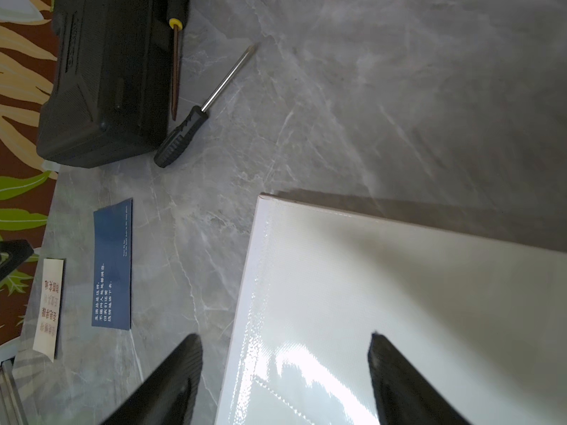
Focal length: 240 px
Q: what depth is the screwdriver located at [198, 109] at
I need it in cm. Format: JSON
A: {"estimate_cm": 23}
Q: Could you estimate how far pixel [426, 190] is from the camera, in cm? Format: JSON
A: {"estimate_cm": 13}
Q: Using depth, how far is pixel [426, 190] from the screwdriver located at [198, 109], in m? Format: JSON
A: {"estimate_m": 0.20}
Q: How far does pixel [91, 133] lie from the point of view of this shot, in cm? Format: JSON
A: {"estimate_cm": 23}
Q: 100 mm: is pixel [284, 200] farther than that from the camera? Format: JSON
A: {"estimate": true}
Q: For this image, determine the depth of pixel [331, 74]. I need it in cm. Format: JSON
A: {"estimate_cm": 17}
